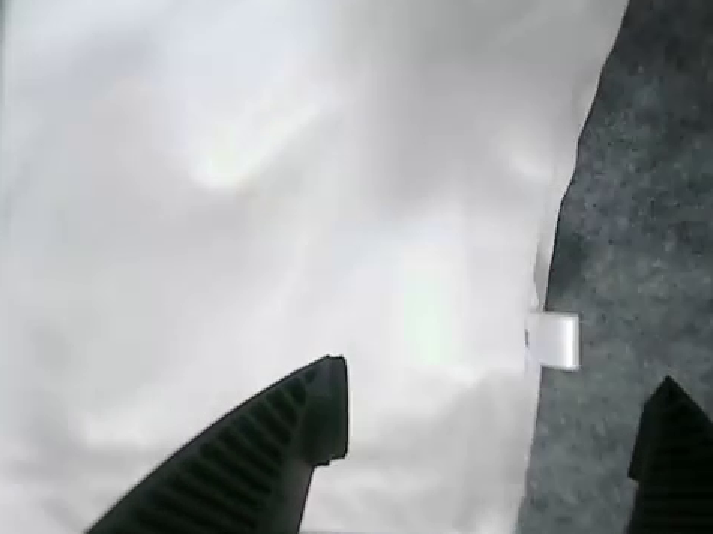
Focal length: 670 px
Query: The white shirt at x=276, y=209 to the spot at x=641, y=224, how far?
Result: The distance separating the white shirt at x=276, y=209 and the spot at x=641, y=224 is roughly 3.8 inches.
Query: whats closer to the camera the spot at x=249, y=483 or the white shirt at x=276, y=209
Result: For the spot at x=249, y=483 versus the white shirt at x=276, y=209, closer to the camera is the spot at x=249, y=483.
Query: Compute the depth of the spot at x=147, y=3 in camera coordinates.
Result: The distance between the lens and the spot at x=147, y=3 is 7.0 inches.
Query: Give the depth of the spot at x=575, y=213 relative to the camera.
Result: Looking through the camera, the spot at x=575, y=213 is about 6.8 inches away.
